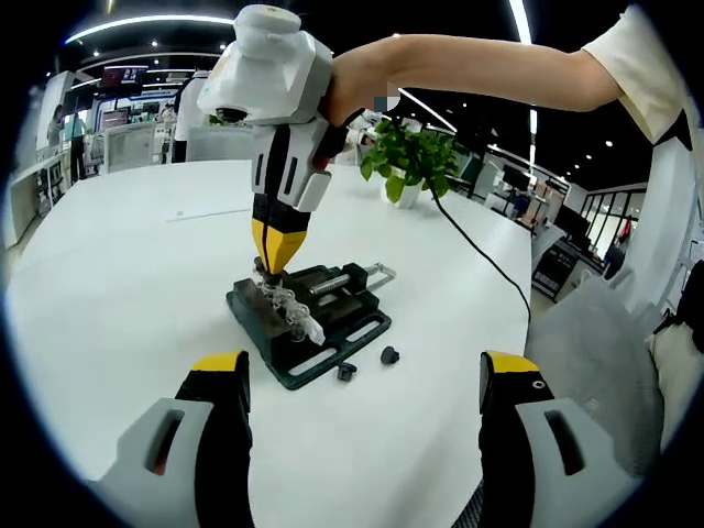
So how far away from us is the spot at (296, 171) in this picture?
5.8 in
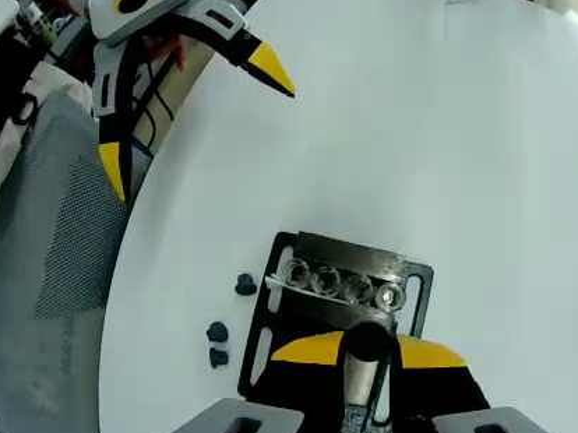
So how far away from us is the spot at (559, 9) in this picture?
45.2 in
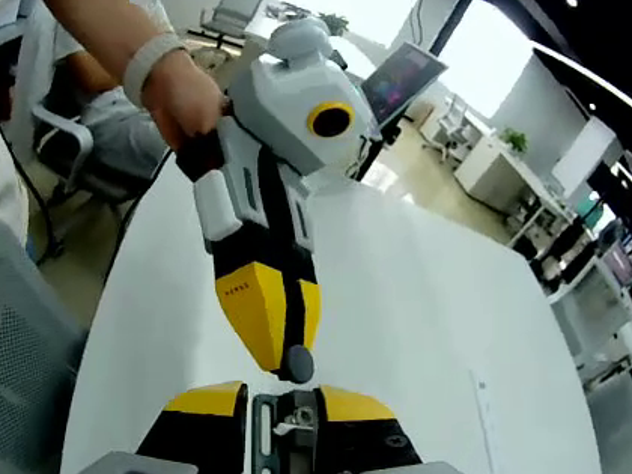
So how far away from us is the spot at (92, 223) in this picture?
44.6 in
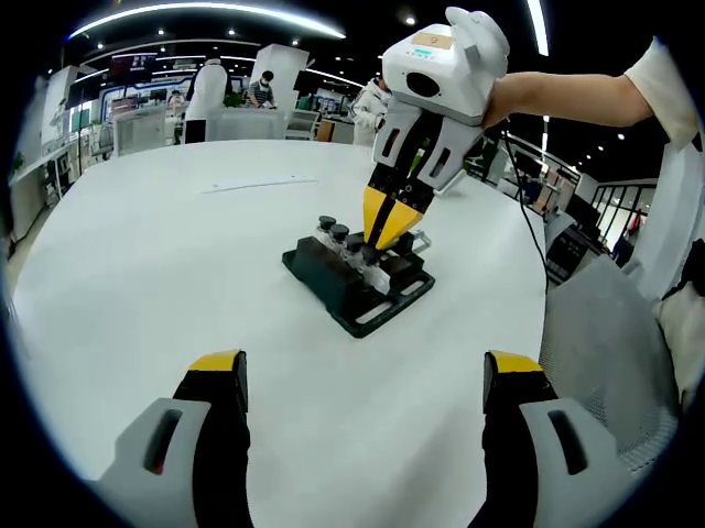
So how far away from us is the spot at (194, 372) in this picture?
2.8 in
